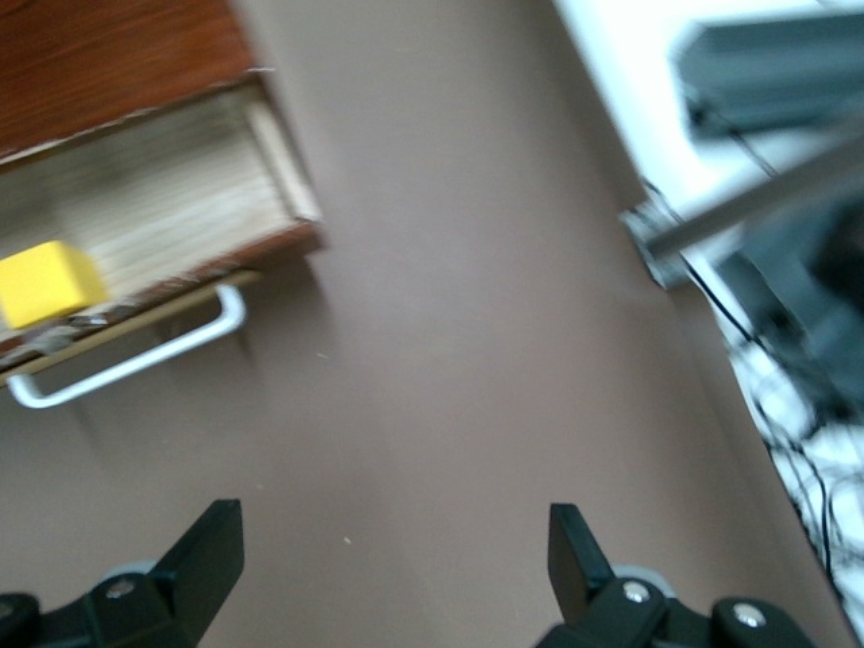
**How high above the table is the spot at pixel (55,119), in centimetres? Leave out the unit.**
21.4

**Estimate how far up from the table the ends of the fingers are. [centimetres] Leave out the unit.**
38.2

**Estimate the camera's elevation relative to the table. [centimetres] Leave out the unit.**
55.1

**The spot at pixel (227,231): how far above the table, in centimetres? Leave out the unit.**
12.1

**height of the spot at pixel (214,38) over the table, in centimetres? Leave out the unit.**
21.3

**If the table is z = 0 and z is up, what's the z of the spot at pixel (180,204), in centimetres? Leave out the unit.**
12.2

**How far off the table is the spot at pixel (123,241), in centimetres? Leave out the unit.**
12.2

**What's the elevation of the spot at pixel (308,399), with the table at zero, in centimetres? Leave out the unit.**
0.0

